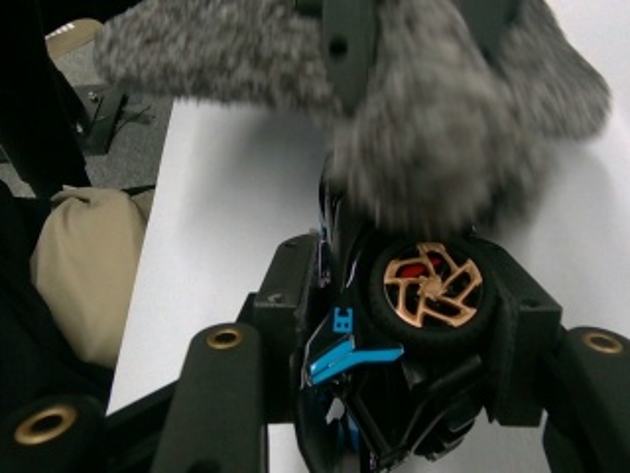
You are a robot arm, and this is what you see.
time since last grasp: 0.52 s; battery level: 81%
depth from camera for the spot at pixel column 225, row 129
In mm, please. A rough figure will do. 201 mm
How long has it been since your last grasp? It has been 0.52 s since my last grasp.
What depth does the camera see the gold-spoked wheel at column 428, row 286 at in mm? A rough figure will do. 70 mm
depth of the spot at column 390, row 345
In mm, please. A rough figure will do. 67 mm
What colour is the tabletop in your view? White
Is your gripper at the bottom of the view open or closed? Partly open, around an object
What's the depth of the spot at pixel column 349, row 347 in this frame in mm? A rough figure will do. 67 mm
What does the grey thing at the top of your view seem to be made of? It seems to be made of soft, fuzzy plush fabric.
